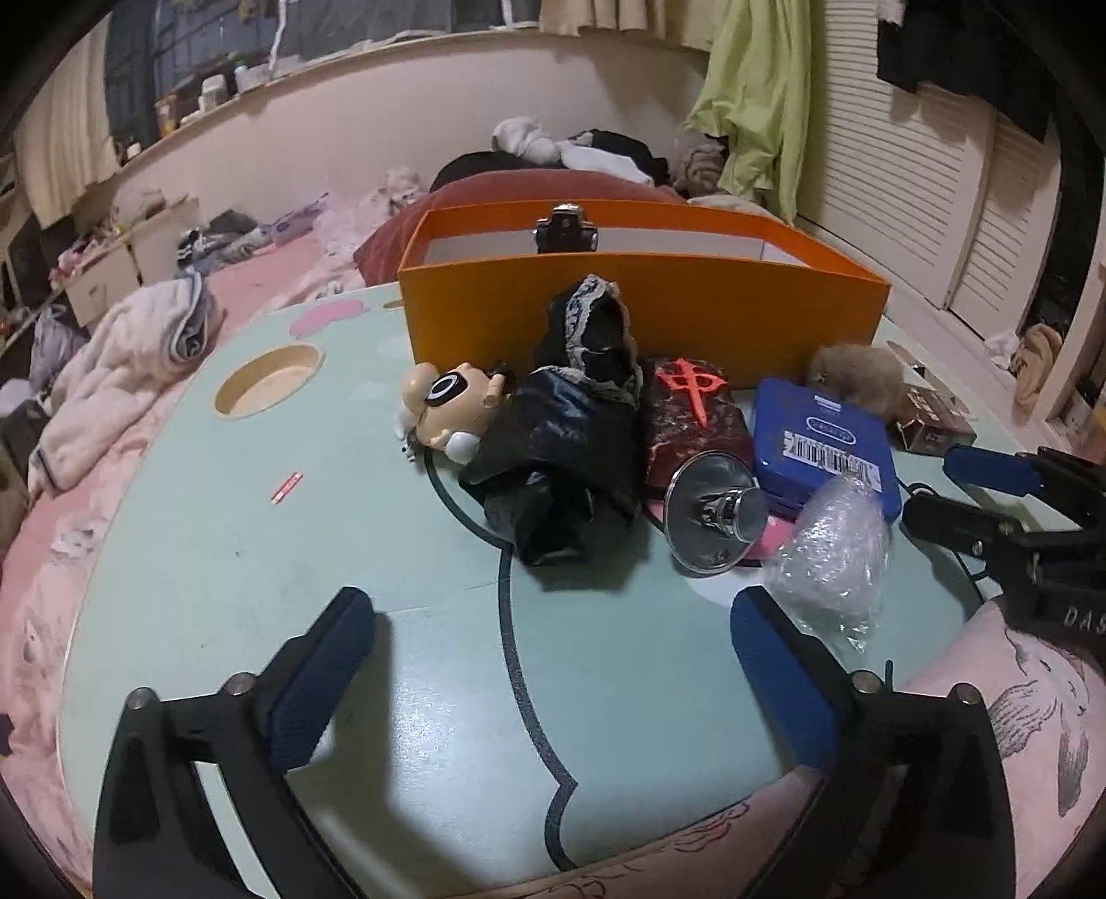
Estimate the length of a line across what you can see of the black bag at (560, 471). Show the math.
Real span ≈ 7.4 cm
Edge pixels: (516, 552), (633, 338)
Span in the image = √((633 − 516)² + (552 − 338)²) = 244 px
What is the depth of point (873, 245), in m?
0.647
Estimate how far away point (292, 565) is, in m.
0.123
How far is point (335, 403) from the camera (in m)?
0.187
